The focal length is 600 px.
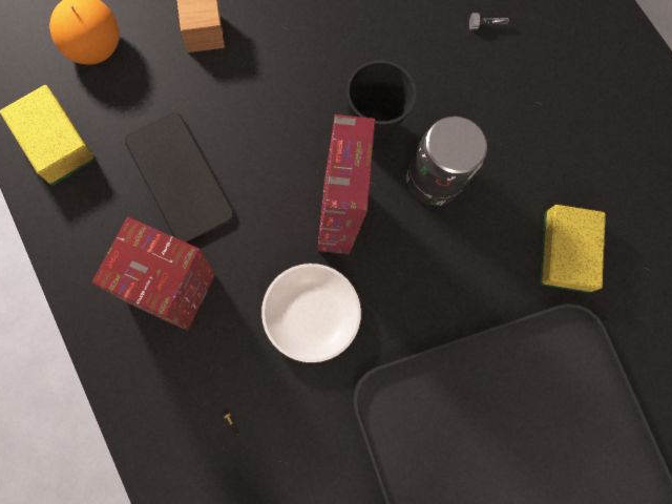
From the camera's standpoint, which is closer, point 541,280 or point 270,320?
point 270,320

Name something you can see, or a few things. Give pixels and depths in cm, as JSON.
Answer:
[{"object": "jar", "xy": [446, 160], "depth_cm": 60.1}, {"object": "block", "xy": [201, 24], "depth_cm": 68.0}, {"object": "box", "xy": [155, 273], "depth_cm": 53.5}]

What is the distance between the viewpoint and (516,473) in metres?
0.633

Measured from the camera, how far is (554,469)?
2.088 feet

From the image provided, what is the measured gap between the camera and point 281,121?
709mm

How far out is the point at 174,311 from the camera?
551 mm

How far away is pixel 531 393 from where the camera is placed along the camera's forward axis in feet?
2.143

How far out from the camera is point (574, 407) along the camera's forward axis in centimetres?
65.3

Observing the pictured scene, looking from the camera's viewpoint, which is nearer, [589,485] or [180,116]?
[589,485]

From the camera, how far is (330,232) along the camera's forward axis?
1.952 feet

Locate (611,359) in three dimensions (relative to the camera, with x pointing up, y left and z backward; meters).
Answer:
(-0.117, -0.298, -0.666)

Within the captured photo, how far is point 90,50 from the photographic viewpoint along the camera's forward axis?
2.170 ft

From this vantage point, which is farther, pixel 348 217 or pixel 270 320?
pixel 270 320

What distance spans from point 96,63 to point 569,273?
59.2 centimetres

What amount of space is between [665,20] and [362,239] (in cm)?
140.4

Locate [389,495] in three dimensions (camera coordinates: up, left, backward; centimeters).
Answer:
(-25.0, -5.4, -61.7)

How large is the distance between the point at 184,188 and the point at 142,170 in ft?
0.176

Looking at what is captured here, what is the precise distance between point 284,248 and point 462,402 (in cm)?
25.6
